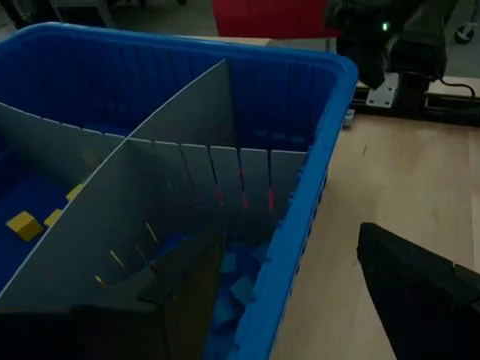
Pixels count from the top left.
Moving straight along its axis, the tool tip reaches the level of the blue block at pixel (242, 288) after 9.2 inches.
The side of the gripper that the blue block at pixel (242, 288) is on is the left.
The gripper's vertical error to the blue block at pixel (242, 288), expressed in its own frame, is 8.0 inches down.
